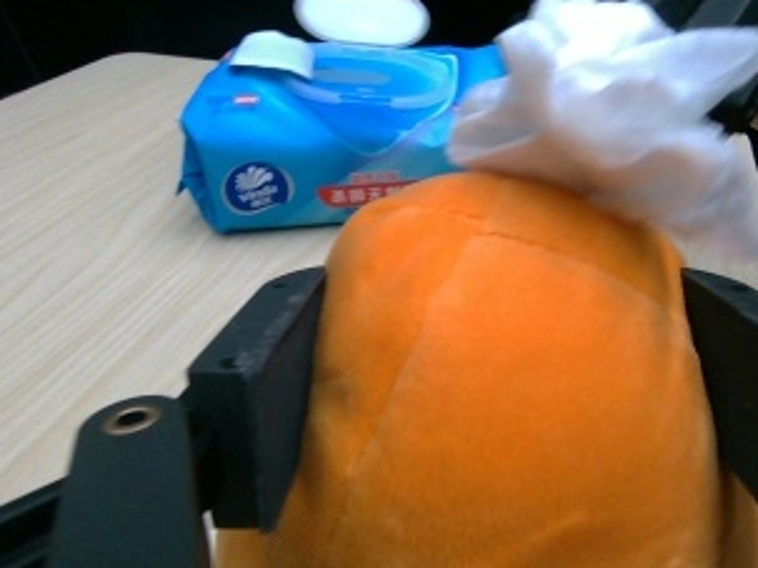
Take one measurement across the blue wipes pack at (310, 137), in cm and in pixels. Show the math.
Real size ~ 16.9 cm
Endpoints: (208, 222), (419, 48)
Size in the image = sqrt((419 - 208)**2 + (222 - 48)**2) = 273 px
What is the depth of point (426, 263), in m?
0.08
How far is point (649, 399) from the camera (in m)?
0.08
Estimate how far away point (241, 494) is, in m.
0.07
